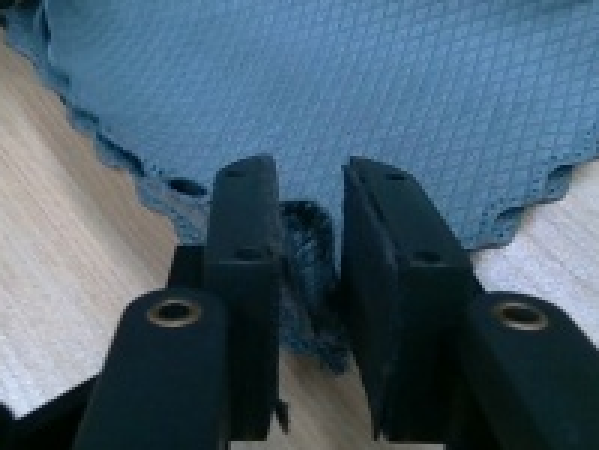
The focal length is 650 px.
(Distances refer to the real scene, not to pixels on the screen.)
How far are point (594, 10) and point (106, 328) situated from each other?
118 millimetres

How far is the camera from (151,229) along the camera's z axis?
12.8 cm

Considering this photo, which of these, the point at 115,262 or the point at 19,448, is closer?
the point at 19,448

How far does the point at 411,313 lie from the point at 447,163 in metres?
0.052

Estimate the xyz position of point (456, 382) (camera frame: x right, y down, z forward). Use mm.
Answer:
(17, 17, 73)

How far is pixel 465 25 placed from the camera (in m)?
0.142

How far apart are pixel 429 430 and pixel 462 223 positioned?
2.06 inches

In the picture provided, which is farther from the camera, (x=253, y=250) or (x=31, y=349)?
(x=31, y=349)

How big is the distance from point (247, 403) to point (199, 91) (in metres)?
0.081

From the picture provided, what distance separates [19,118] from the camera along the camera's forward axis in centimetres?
14.8

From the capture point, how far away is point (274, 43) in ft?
0.463

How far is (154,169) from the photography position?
12.6 cm

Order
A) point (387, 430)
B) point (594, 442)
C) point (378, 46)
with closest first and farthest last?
1. point (594, 442)
2. point (387, 430)
3. point (378, 46)

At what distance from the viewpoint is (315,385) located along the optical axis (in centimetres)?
11.0

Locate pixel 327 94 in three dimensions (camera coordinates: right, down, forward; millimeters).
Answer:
(6, -26, 131)

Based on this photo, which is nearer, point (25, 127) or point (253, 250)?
point (253, 250)

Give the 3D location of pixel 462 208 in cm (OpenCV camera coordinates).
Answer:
(2.9, -0.3, 12.0)

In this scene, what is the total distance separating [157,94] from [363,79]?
0.145ft

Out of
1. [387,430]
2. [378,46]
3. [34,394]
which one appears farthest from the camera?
[378,46]

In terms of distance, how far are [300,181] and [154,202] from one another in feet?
0.097

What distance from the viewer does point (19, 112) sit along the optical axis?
0.486 ft

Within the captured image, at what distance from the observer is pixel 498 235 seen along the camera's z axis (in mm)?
123

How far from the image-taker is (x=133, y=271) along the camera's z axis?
12.6 cm
